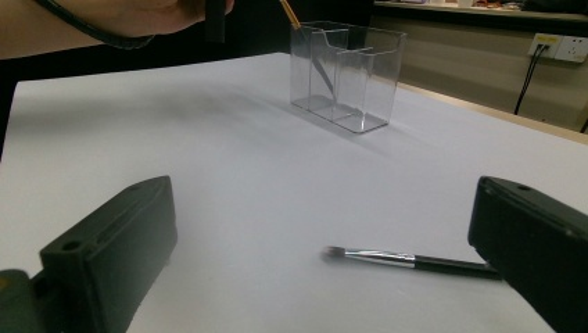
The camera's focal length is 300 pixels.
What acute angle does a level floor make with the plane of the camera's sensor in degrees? 59
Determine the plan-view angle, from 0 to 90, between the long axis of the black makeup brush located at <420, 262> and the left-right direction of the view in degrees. 10
